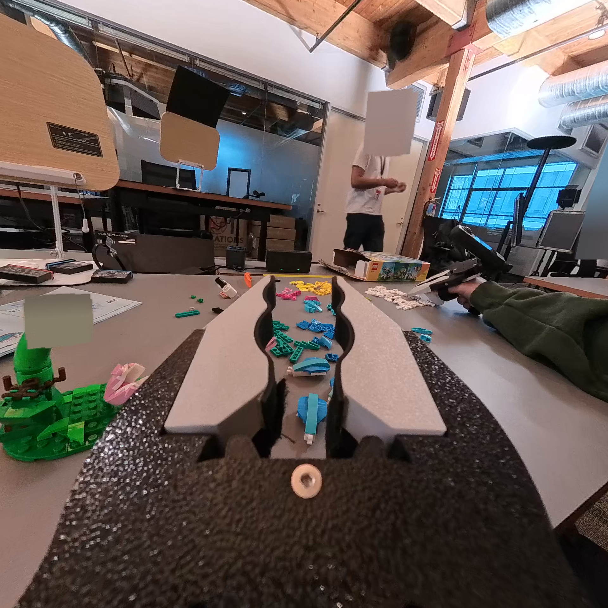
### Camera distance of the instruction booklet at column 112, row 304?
0.36 meters

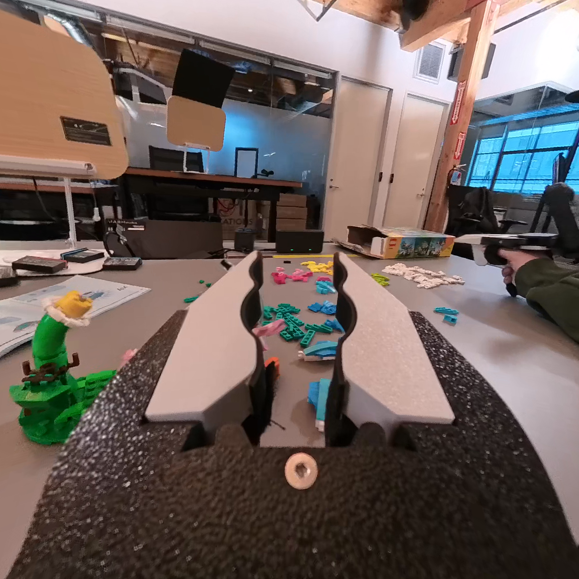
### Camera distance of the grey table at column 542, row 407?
0.23 meters

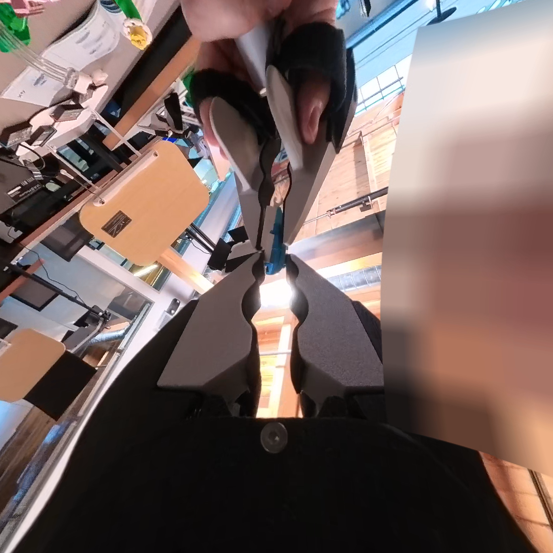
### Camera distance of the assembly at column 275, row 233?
0.13 meters

